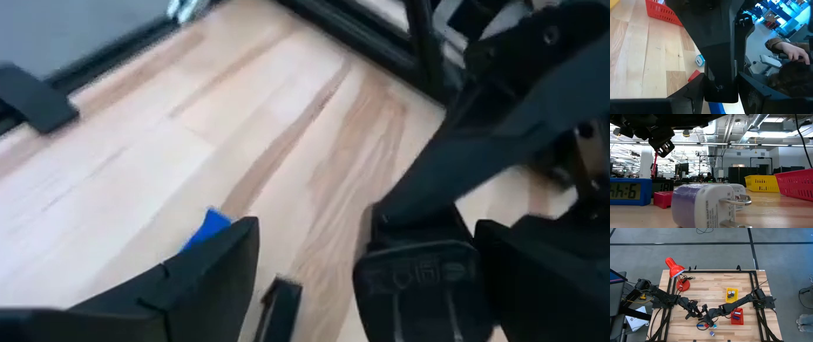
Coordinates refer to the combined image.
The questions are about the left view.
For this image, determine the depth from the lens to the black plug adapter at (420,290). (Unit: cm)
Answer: About 8.9 cm.
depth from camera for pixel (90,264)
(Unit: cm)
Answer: About 21.1 cm.
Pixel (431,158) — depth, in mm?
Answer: About 105 mm.
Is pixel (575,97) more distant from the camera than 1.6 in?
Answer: Yes.
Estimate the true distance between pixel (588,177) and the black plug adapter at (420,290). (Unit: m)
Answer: About 0.089 m.
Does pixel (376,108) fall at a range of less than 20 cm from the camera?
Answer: No.
